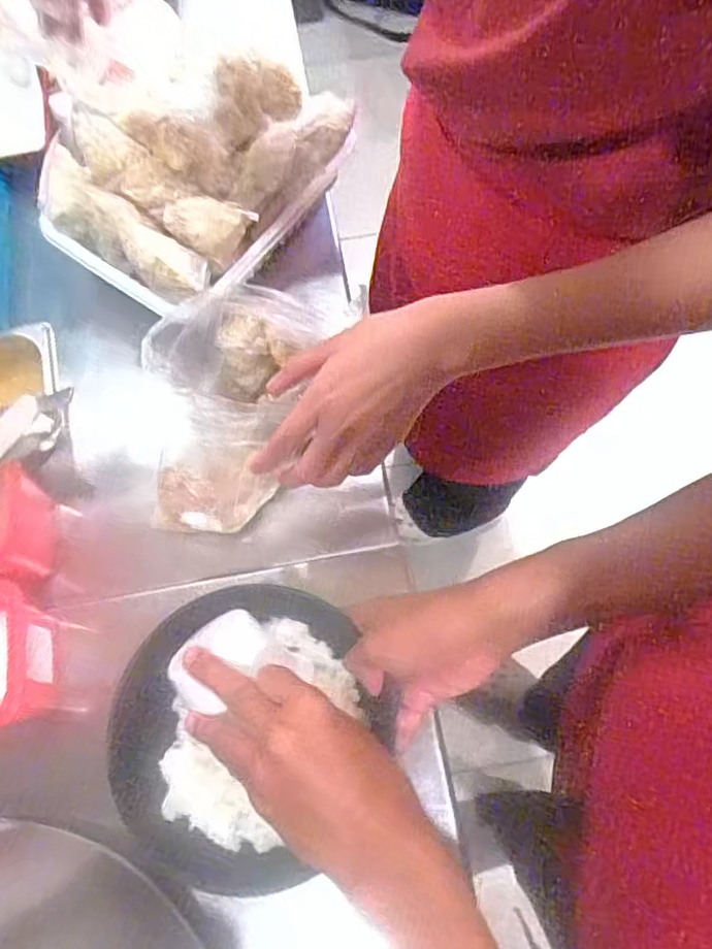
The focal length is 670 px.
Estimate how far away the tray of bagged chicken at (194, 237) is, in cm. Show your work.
Edges: (39, 180), (335, 180)
Physical size ≈ 25.4 cm
Size in the image = 335 - 39 = 296 px
Depth = focal length * physical size / size in the image = 670 * 25.4 / 296 = 57.5 cm
